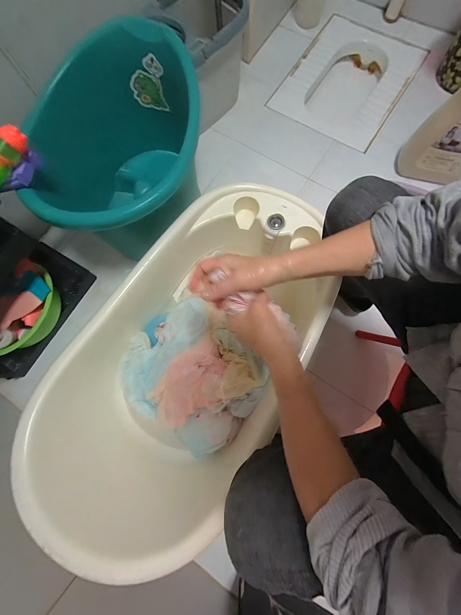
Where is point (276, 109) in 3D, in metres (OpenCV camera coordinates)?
(0.182, -0.789, 0.944)

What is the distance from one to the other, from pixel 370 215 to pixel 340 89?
114.4cm

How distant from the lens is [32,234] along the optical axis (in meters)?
0.772

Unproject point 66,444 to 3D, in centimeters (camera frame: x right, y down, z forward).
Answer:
(-35.8, 29.8, 51.6)

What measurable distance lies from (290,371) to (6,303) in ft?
2.477

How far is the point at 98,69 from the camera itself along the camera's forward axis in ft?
2.049

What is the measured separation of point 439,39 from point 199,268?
1.464 metres

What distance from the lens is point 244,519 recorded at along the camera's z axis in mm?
251

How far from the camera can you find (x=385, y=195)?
0.318m

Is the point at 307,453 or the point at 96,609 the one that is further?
the point at 96,609

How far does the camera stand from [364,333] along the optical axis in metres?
0.718

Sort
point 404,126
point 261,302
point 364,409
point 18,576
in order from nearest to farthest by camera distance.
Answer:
point 261,302 < point 18,576 < point 364,409 < point 404,126

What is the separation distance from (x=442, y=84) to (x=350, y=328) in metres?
1.034

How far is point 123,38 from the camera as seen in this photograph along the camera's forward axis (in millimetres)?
556

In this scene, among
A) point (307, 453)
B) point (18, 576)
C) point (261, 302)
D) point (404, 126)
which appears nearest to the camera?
point (307, 453)

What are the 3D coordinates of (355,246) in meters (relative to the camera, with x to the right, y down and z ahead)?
(0.157, -0.077, 0.296)

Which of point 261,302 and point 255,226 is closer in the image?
point 261,302

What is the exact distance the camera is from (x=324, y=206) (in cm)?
89.5

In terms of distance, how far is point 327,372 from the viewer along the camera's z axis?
747 millimetres

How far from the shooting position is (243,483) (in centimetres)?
28.4

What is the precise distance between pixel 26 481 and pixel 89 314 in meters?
0.476

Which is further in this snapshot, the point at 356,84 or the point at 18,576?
the point at 356,84

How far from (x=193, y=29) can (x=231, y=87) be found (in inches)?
7.60
